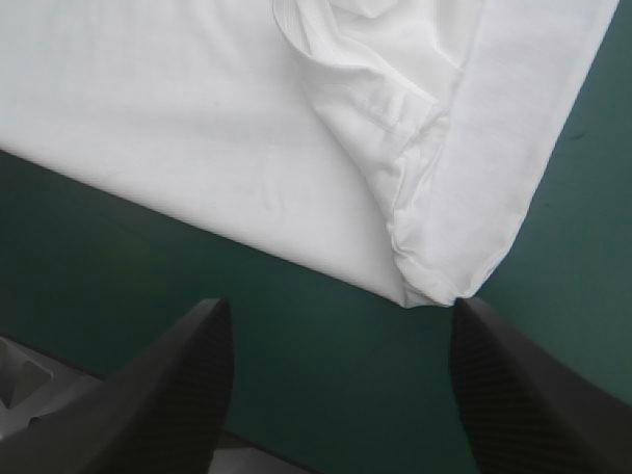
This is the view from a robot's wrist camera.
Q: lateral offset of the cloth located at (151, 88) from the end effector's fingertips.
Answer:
About 4.3 in left.
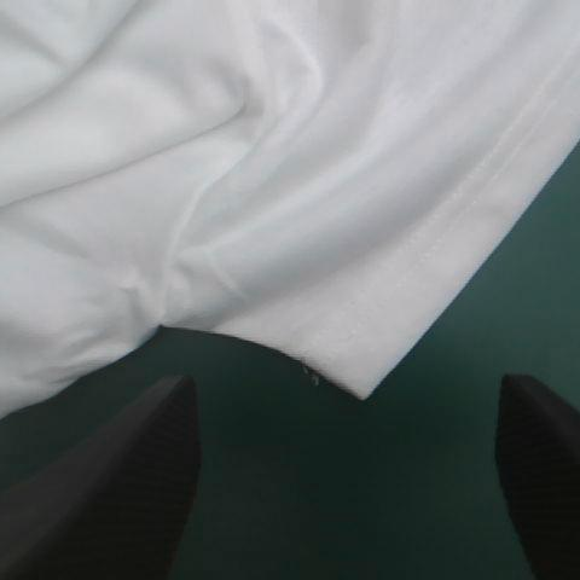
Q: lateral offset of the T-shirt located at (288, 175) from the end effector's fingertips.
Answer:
About 0.6 in left.
